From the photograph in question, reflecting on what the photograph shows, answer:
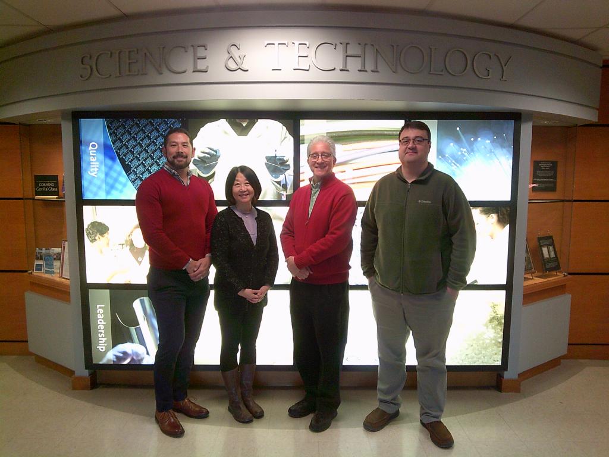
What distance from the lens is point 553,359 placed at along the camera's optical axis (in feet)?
11.7

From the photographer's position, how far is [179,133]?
2518mm

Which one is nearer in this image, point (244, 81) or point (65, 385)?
point (244, 81)

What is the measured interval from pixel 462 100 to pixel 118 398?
124 inches

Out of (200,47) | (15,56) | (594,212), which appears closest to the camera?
(200,47)

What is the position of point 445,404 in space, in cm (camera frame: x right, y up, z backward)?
(94, -117, -280)

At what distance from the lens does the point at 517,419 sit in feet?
9.21

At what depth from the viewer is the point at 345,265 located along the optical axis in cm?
258

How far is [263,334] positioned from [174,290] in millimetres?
819

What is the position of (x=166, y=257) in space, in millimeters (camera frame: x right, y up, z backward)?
(-825, -176, -2500)

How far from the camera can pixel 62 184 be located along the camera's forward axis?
12.2 ft

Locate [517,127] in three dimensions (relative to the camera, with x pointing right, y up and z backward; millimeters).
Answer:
(1511, 718, -2969)

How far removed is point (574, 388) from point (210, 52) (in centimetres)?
362

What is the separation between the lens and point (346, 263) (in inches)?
102

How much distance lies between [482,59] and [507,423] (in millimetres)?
2367

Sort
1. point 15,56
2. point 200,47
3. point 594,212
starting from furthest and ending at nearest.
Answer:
point 594,212, point 15,56, point 200,47

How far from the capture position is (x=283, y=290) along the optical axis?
121 inches

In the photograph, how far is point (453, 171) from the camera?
2.99 meters

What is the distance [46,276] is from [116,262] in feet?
2.82

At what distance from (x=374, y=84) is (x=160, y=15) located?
1401 mm

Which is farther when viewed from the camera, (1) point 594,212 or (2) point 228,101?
(1) point 594,212

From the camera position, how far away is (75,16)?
2600mm

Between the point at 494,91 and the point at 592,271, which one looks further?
the point at 592,271
